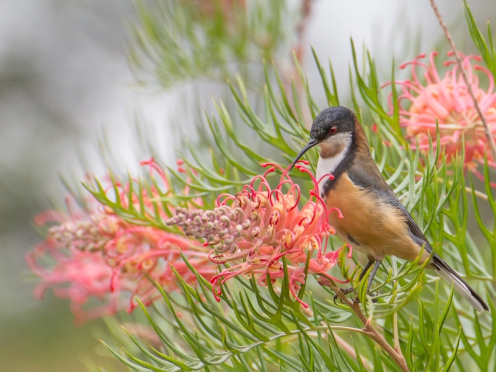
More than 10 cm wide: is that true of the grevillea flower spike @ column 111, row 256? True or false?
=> False
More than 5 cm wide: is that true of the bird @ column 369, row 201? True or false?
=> False
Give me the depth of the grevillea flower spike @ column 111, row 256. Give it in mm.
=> 492 mm from the camera.
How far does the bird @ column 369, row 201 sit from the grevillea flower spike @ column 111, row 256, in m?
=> Best guess: 0.146 m.
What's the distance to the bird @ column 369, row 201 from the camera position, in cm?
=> Depth: 46.9 cm.
